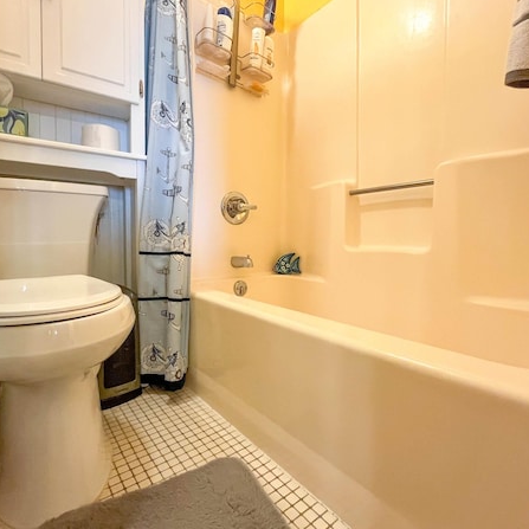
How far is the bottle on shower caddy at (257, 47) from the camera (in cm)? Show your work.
Edge pixels: (258, 26), (255, 67)
True size ≈ 20.5 cm
Apparent size = sqrt((258 - 255)^2 + (67 - 26)^2) = 41 px
Focal length ≈ 310 px
Distance = focal length * true size / apparent size = 310 * 20.5 / 41 = 155.0 cm
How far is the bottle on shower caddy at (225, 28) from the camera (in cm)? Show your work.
Edge pixels: (224, 6), (223, 49)
True size ≈ 19.8 cm
Apparent size = sqrt((224 - 223)^2 + (49 - 6)^2) = 43 px
Distance = focal length * true size / apparent size = 310 * 19.8 / 43 = 142.7 cm
